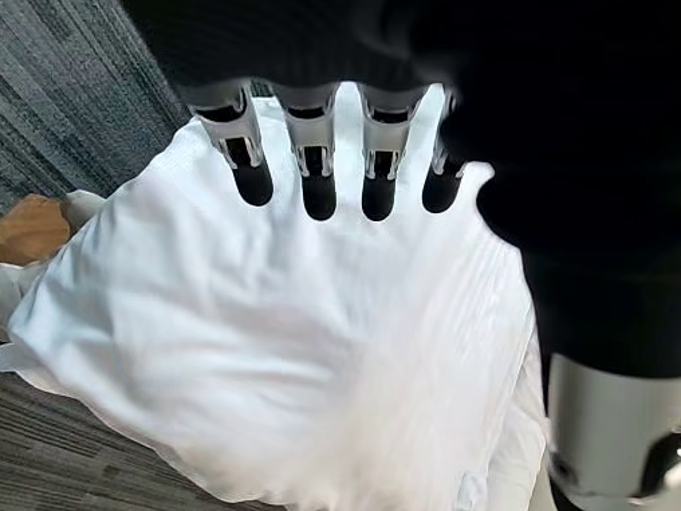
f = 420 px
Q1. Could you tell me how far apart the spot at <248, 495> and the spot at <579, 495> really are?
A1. 26.1 centimeters.

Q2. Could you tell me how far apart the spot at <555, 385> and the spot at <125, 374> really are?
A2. 28.2 centimeters.

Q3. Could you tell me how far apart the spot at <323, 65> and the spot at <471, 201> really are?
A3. 38.0 centimeters.

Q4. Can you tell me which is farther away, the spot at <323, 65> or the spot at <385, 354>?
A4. The spot at <385, 354>.

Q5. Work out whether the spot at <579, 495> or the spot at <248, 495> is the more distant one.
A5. The spot at <248, 495>.

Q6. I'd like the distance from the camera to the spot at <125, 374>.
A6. 28.9 centimeters.

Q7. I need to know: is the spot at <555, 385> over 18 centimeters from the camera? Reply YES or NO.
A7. NO.

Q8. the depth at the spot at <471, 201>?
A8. 43.3 centimeters.

